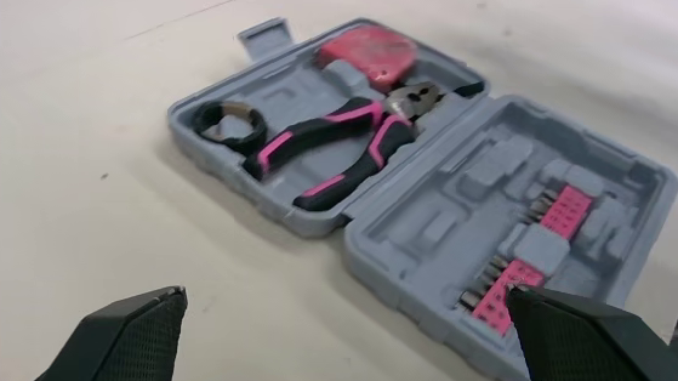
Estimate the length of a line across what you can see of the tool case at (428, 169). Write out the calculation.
Real size ≈ 26.6 cm
Endpoints: (239, 37), (621, 303)
Size in the image = sqrt((621 - 239)^2 + (303 - 37)^2) = 465 px
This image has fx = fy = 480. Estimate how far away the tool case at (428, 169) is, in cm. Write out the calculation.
Depth = focal length * real size / size in the image = 480 * 26.6 / 465 = 27.5 cm
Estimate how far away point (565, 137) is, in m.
0.292
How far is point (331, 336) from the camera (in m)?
0.198
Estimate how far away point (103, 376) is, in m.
0.065
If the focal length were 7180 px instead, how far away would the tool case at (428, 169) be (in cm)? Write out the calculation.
Depth = focal length * real size / size in the image = 7180 * 26.6 / 465 = 410.7 cm
